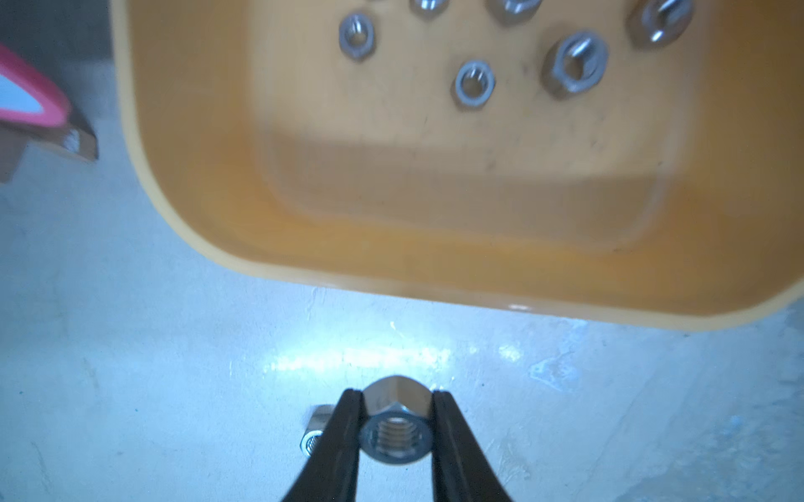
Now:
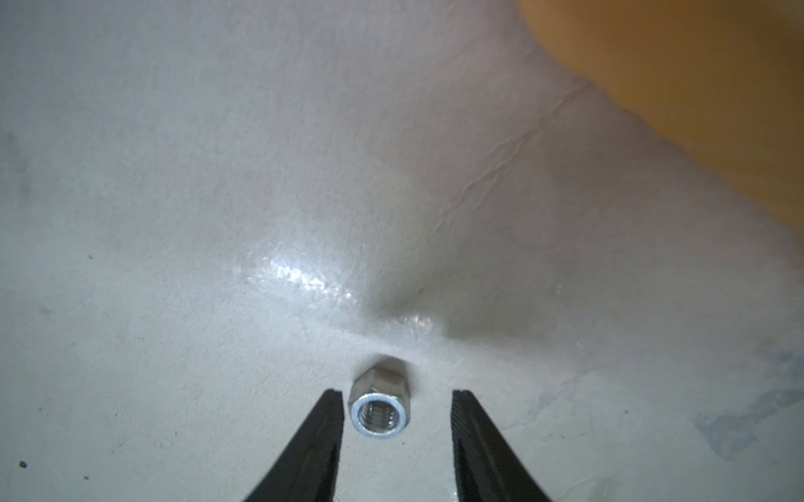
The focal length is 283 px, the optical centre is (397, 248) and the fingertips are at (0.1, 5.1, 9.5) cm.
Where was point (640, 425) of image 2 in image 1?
[498, 390]
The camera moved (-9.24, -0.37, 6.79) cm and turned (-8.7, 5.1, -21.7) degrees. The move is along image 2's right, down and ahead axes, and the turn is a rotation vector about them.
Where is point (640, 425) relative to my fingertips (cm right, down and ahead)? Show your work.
Match in image 1: (498, 390)
Lens distortion: small
With the camera's turn undone = (498, 390) rotated by (8.7, -5.1, 21.7) degrees = (419, 358)
Disparity in x = 419 − 640 = -221 px
Pixels from centre = 419 − 397 = 22 px
Depth = (focal length × move right − pixels from centre × move ahead) / disparity = (283 × (-9.24) − 22 × 6.79) / (-221) = (-2614.92 − 149.38) / (-221) = -2764.3 / (-221) = 12.5 cm
Right of the camera ≈ 10.8 cm
Down from the camera ≈ 7.3 cm
Offset = (right, down, depth) − fingertips = (10.8, 7.3, 12.5) − (0.1, 5.1, 9.5) = (10.7, 2.2, 3.0) cm
Between the fingers? no
